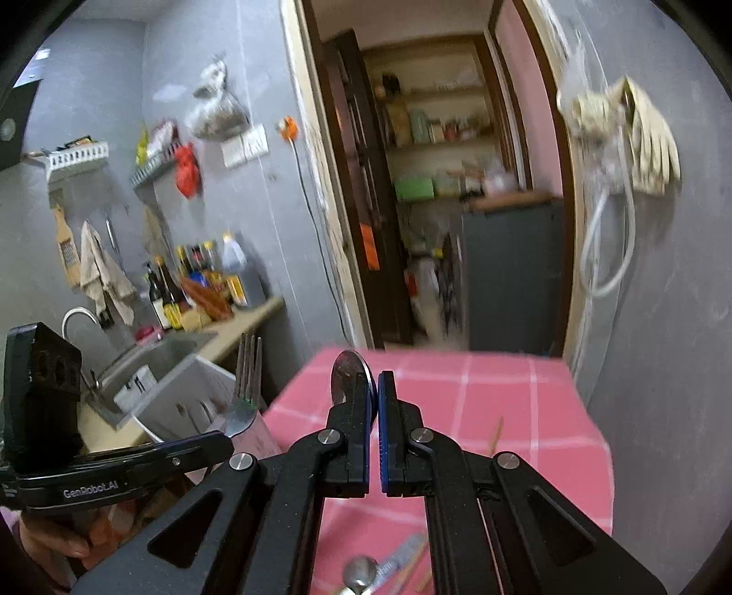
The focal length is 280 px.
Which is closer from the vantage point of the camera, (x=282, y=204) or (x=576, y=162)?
(x=576, y=162)

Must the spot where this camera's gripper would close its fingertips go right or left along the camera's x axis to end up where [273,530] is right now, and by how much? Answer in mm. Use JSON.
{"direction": "left", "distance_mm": 21}

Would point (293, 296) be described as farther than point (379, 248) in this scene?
No

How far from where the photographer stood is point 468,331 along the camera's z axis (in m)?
1.201

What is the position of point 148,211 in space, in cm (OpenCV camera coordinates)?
(-88.8, -39.1, 83.2)

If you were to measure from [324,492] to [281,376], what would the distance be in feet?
3.568

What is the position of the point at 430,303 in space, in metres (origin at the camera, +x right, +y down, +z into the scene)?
(0.394, -0.032, 1.738)

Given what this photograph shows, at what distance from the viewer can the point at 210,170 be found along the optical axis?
75.6cm

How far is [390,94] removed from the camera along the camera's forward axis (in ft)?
5.062

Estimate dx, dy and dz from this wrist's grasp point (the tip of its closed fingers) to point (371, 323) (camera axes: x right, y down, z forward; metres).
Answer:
(0.010, 0.015, 0.815)

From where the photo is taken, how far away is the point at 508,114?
1.336 metres

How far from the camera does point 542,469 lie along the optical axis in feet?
0.738

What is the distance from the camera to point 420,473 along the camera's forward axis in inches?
2.64

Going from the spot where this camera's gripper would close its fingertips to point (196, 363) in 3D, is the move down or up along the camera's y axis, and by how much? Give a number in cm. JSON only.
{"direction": "down", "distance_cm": 2.8}

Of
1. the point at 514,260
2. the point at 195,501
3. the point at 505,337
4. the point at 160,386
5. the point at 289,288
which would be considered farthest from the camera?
the point at 505,337

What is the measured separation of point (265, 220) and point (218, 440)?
77.8 centimetres

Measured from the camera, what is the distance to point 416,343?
6.064ft

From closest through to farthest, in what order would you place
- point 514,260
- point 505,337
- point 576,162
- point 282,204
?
point 576,162 → point 282,204 → point 514,260 → point 505,337

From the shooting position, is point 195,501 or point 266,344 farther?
point 266,344

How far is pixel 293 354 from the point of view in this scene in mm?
1005

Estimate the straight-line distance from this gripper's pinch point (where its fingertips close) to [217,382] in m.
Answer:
0.245

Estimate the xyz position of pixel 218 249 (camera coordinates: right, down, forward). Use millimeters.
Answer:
(-529, -208, 886)

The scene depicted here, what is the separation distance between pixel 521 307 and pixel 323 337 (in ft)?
2.731

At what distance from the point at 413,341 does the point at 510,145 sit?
149.1 centimetres

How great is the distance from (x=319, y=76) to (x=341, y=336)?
0.840 metres

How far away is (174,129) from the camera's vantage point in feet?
2.274

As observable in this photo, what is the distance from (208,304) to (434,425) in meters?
0.735
